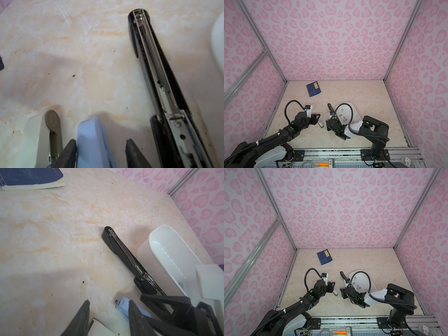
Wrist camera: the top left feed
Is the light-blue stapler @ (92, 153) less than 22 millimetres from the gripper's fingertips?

yep

